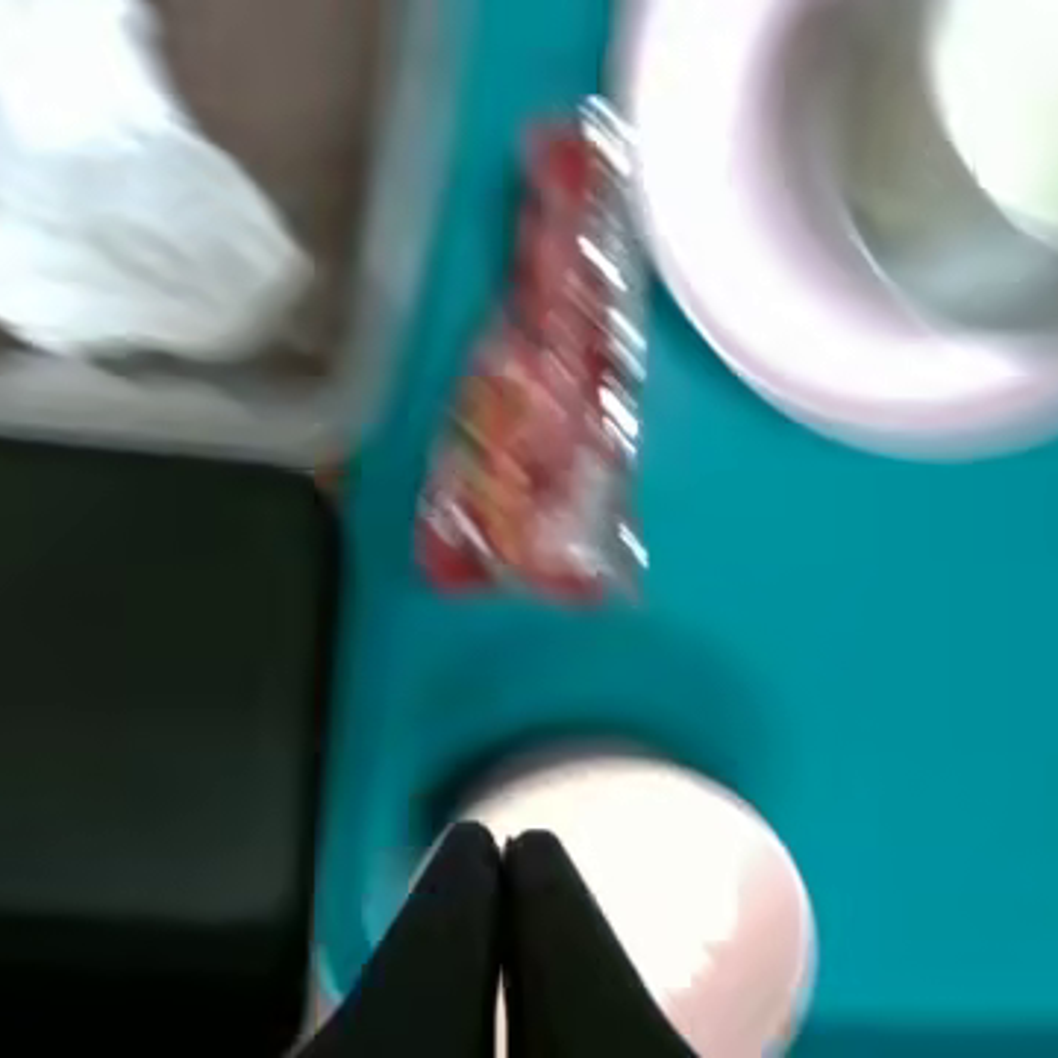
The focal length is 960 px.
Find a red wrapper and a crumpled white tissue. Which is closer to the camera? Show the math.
Red wrapper: at (548, 386), depth ≈ 27.3 cm
Crumpled white tissue: at (7, 177), depth ≈ 23.6 cm
Comparison: 23.6 < 27.3
Answer: crumpled white tissue
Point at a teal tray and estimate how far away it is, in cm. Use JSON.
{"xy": [944, 677], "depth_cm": 31.9}
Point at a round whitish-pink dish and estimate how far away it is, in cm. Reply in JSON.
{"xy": [680, 894], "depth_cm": 30.1}
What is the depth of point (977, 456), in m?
0.305
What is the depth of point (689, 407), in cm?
29.4
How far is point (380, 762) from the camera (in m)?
0.305
